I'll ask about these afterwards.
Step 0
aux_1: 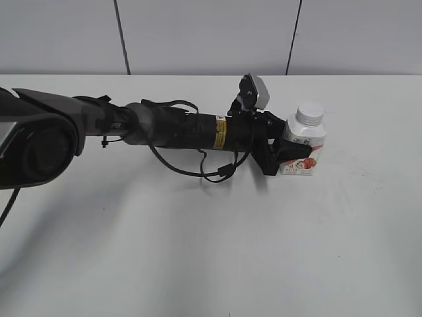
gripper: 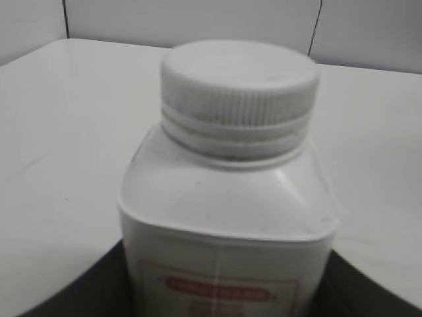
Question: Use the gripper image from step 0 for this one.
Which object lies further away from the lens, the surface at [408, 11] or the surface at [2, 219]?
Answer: I think the surface at [408, 11].

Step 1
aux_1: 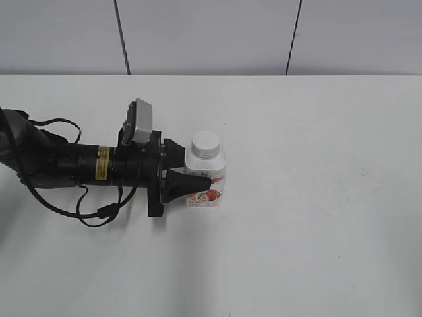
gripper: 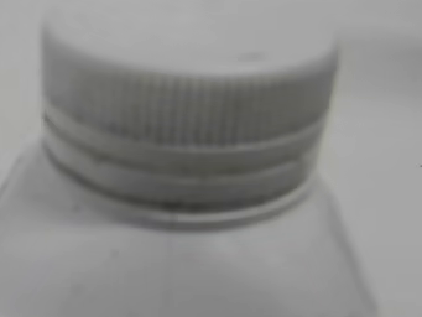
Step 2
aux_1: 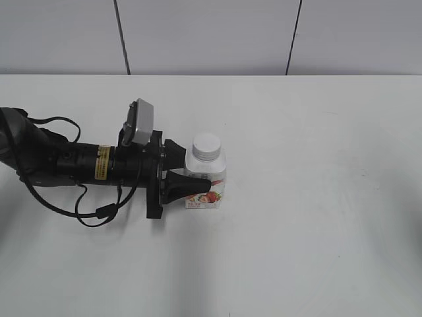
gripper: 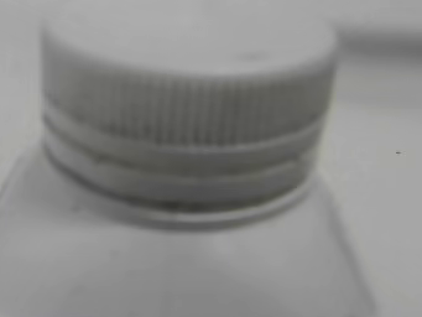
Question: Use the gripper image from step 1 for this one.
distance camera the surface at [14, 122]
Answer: Approximately 27.0 cm.

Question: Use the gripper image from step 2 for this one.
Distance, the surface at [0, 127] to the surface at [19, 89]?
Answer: approx 3.8 cm

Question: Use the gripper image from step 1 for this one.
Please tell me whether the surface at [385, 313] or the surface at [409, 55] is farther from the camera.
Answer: The surface at [409, 55] is further away.

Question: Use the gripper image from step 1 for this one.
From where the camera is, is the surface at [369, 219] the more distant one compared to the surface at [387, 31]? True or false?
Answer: false

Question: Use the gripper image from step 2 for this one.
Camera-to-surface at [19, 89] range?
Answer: About 29.5 cm.

